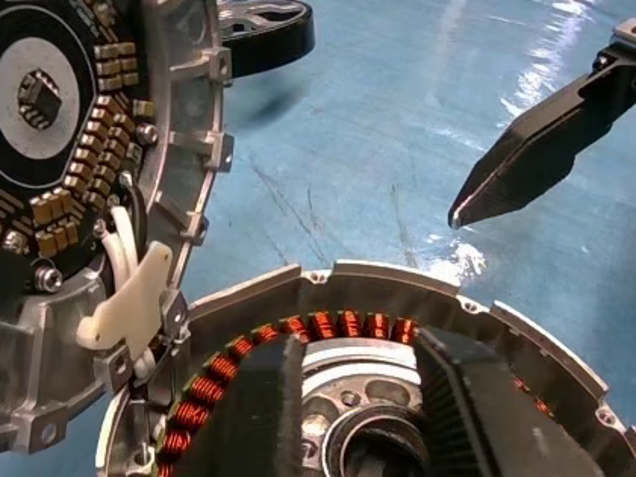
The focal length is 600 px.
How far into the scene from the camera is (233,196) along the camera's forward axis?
0.197 meters

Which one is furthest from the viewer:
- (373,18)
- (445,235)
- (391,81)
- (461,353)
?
(373,18)

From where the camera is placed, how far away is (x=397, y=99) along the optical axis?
11.00 inches

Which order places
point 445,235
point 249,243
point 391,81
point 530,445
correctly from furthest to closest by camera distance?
point 391,81 → point 445,235 → point 249,243 → point 530,445

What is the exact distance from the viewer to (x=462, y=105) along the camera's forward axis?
288mm

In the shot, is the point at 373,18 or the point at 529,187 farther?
the point at 373,18

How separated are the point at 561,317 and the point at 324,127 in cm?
11.8

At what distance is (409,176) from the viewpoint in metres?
0.229

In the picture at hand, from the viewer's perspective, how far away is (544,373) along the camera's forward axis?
120 mm

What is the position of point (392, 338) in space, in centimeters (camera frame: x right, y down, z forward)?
(1.6, 2.1, 12.5)

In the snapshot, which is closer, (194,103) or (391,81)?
(194,103)

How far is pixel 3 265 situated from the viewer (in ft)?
0.250

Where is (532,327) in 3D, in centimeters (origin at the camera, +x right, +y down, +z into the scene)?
(4.4, 1.9, 12.2)

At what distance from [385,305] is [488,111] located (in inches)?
7.29

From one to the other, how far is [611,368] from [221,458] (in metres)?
0.139

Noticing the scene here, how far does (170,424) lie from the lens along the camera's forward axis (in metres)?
0.102

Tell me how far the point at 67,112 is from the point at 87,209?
0.015m

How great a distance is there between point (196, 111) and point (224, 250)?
71 mm

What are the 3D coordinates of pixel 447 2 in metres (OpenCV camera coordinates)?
(0.086, -0.157, 0.408)

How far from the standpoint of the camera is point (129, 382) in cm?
9.8

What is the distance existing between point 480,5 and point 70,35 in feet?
1.261

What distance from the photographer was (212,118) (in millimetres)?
116

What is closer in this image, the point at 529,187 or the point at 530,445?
the point at 530,445
